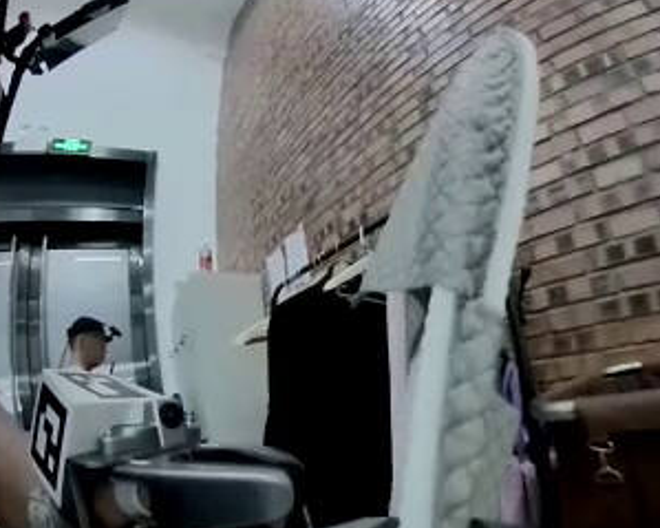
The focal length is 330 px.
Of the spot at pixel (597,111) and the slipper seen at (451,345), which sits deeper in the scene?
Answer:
The spot at pixel (597,111)
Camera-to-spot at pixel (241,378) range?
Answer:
Roughly 182.4 cm
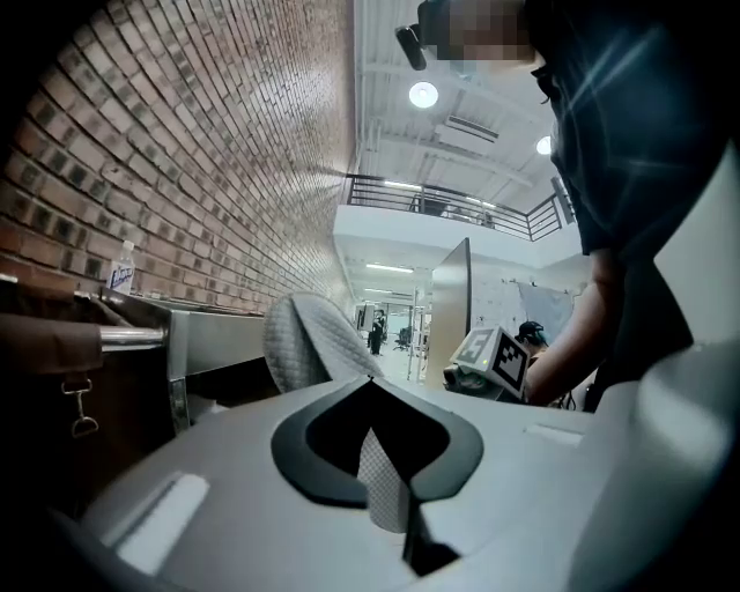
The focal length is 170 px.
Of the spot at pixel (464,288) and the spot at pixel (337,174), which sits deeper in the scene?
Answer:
The spot at pixel (337,174)
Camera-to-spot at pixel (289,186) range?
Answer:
Roughly 115.8 cm
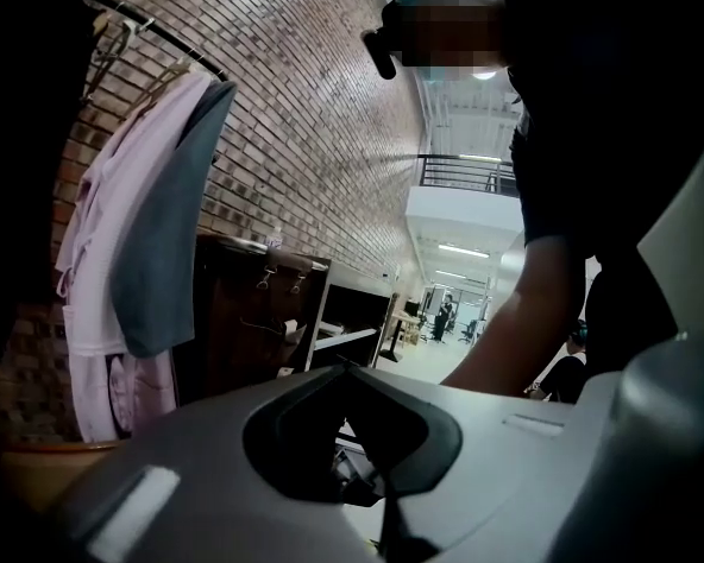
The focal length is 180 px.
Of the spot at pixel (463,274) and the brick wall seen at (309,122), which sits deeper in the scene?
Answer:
The spot at pixel (463,274)
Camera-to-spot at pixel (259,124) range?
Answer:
Roughly 60.7 cm
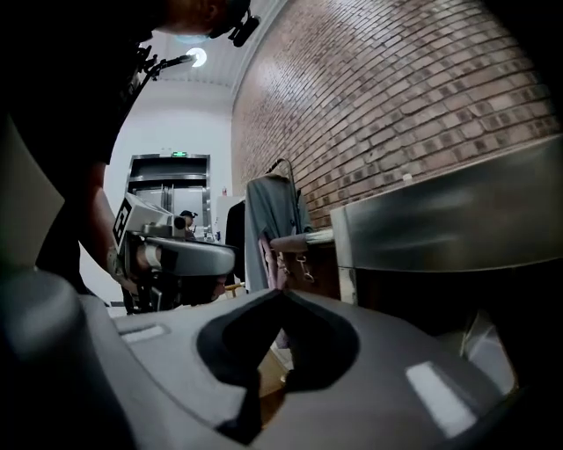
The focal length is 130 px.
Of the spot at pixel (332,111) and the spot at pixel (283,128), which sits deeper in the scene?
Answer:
The spot at pixel (283,128)
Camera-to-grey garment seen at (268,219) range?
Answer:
Roughly 63.7 cm
